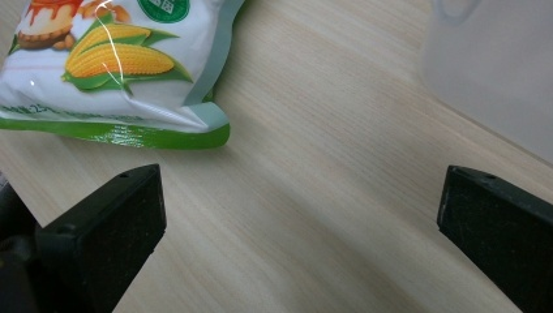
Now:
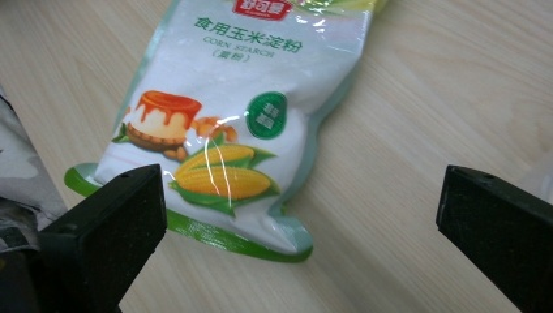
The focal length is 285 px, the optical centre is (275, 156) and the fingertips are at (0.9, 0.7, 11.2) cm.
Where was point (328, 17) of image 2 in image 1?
out of view
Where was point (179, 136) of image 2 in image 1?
[65, 25]
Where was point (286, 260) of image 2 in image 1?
[204, 145]
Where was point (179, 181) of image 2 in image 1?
[71, 71]
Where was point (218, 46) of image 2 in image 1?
out of view
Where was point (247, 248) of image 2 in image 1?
[163, 139]
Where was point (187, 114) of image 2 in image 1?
[73, 3]
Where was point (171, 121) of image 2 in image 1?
[58, 14]
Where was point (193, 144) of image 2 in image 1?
[80, 28]
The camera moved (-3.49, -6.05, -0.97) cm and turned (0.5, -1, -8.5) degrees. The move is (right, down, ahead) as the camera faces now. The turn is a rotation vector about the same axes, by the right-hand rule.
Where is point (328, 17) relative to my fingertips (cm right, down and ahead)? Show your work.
In image 1: out of view, so can't triangulate
Depth ≈ 17.2 cm
Right of the camera = (x - centre x) × depth / focal length = (328 - 275) × 17.2 / 285 = 3.2 cm
Down from the camera = (y - centre y) × depth / focal length = (17 - 156) × 17.2 / 285 = -8.4 cm
Offset = (right, down, depth) - fingertips = (3.2, -8.4, 17.2) - (0.9, 0.7, 11.2) = (2.3, -9.1, 6.0) cm
Would the fingertips close on that exact spot? no
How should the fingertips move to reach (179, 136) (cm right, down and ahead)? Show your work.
In image 1: (65, 25)
Lens distortion: small
Corrected for the turn = (65, 25) rotated by (-0.5, 1, 8.5) degrees = (94, 1)
Shift in y = 1 - 136 = -135 px
Pixels from centre = 1 - 156 = -155 px
Depth = (focal length × move down - pixels from centre × move ahead) / shift = (285 × (-6.05) - (-155) × (-0.97)) / (-135) = (-1724.25 - 150.35) / (-135) = -1874.6 / (-135) = 13.9 cm
Right of the camera = (x - centre x) × depth / focal length = (179 - 275) × 13.9 / 285 = -4.7 cm
Down from the camera = (y - centre y) × depth / focal length = (136 - 156) × 13.9 / 285 = -1.0 cm
Offset = (right, down, depth) - fingertips = (-4.7, -1.0, 13.9) - (0.9, 0.7, 11.2) = (-5.6, -1.7, 2.7) cm
Would the fingertips close on that exact spot? no
